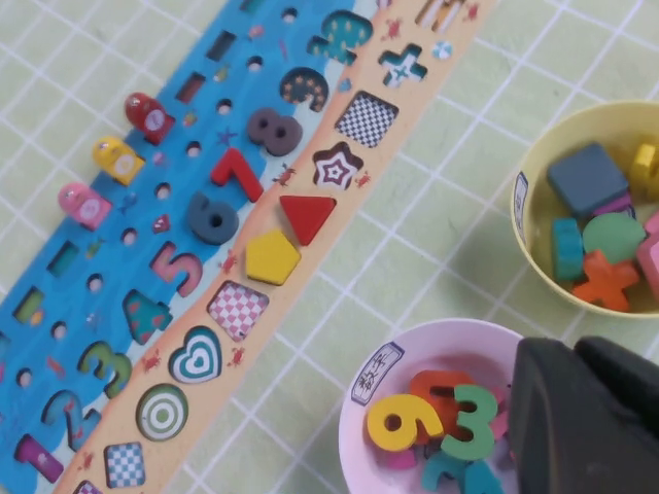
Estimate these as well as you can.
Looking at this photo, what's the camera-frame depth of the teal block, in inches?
13.3 inches

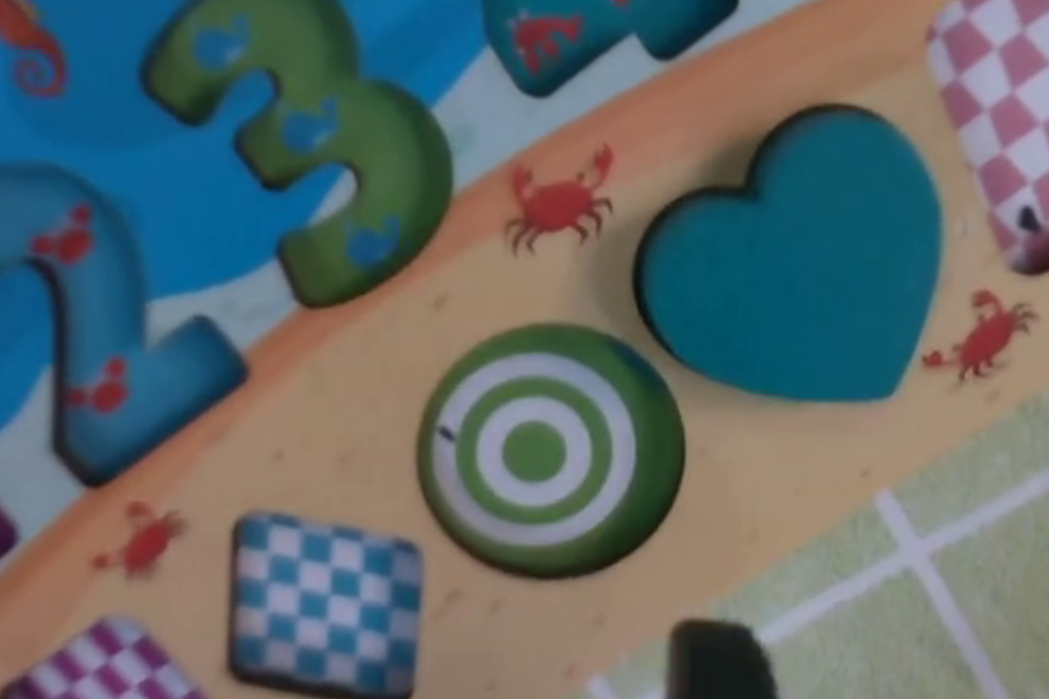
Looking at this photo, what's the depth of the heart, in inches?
6.5 inches

